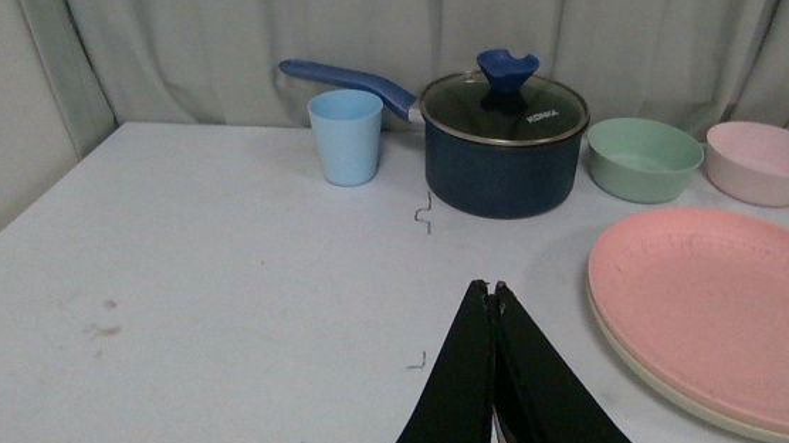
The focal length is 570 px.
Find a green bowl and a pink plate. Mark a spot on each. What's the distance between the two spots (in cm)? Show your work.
Green bowl: pixel (642, 149), depth ~ 65.5 cm
Pink plate: pixel (745, 321), depth ~ 43.6 cm
Offset in the image plane ~ 13.9 cm
Depth offset = 65.5 - 43.6 = 21.9 cm
Straight-line distance = sqrt(offset in the image plane**2 + depth offset**2) = sqrt(13.9**2 + 21.9**2) = 25.9 cm
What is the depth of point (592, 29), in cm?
60.2
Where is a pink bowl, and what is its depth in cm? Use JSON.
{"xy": [771, 182], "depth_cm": 56.4}
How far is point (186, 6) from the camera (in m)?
0.613
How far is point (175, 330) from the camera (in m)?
0.432
